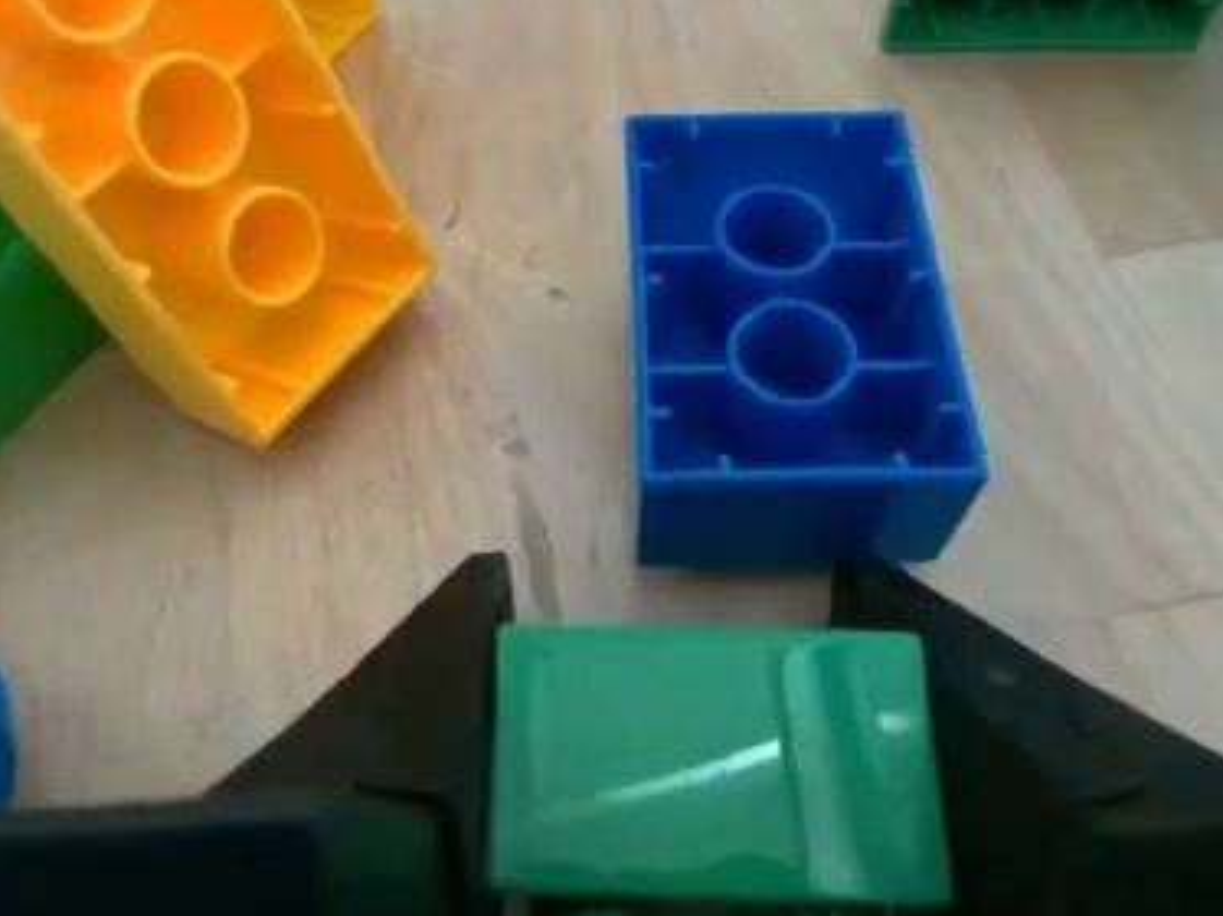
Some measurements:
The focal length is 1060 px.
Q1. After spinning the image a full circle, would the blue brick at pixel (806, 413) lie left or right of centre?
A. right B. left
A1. A. right

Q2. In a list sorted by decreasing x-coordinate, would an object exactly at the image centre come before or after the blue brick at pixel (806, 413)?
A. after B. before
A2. A. after

